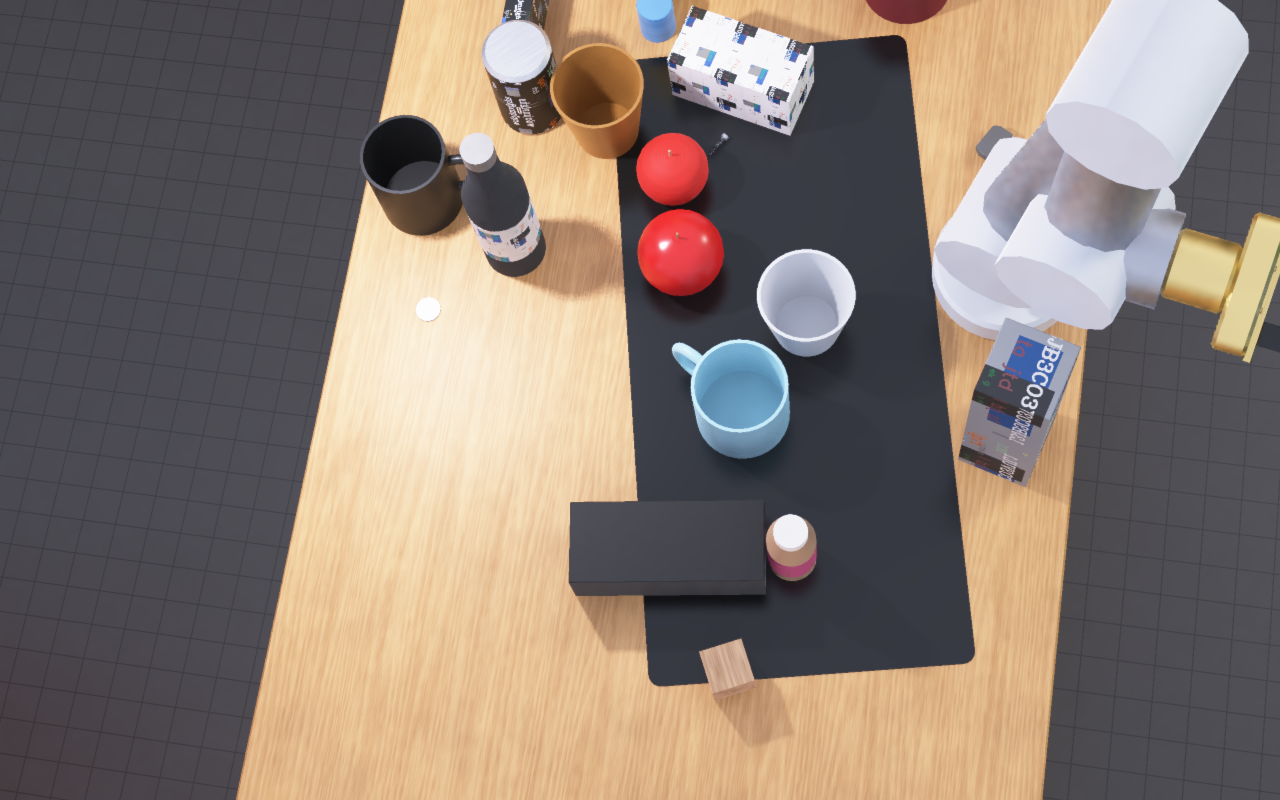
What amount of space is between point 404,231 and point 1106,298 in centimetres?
72.2

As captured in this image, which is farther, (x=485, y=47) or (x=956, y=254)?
(x=485, y=47)

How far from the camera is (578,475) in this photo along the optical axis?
188.1 centimetres

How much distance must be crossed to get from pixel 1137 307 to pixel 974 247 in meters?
0.92

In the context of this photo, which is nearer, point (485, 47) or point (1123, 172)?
point (1123, 172)

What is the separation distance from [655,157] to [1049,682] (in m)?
0.61

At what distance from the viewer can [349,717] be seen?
183.0 cm

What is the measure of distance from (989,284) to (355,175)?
1.20 m

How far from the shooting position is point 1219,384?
2.54 m

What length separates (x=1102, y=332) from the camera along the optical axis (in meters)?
2.58

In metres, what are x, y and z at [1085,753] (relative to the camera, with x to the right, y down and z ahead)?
(0.539, 0.427, 2.421)

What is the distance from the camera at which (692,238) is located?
1864 millimetres

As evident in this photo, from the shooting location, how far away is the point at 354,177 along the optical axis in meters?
2.74

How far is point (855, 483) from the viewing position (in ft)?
6.08

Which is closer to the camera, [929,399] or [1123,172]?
[1123,172]

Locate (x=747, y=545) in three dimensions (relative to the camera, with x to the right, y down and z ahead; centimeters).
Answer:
(9.6, 13.0, 178.6)

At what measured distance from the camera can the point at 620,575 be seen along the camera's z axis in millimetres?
1788
